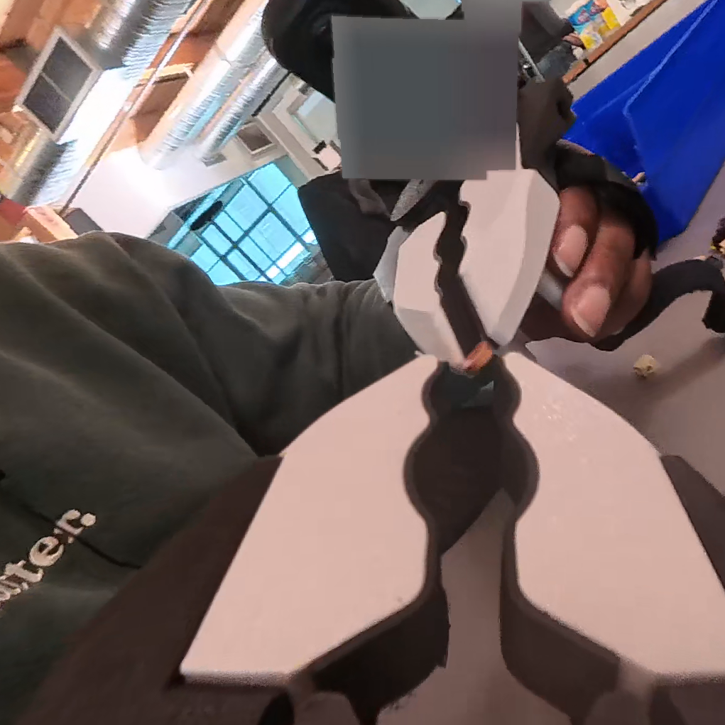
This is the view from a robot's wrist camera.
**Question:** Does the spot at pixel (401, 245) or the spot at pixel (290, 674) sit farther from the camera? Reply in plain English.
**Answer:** That would be the spot at pixel (401, 245).

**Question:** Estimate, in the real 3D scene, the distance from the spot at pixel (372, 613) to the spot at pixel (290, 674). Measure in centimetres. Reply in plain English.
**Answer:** roughly 1.1 cm

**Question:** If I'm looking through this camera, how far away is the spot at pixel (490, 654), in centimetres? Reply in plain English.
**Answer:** Close to 22.3 cm.

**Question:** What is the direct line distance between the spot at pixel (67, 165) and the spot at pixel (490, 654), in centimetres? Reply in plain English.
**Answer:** Best guess: 500.8 cm.

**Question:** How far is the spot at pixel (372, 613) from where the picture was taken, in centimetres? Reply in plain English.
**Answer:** Somewhere near 6.9 cm.

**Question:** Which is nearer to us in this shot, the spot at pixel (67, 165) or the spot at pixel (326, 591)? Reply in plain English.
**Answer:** The spot at pixel (326, 591) is nearer.

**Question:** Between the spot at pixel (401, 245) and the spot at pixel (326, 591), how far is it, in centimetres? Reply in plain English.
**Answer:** Close to 17.5 cm.

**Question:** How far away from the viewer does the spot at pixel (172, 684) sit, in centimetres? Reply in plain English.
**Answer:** I'd estimate 6.5 cm.

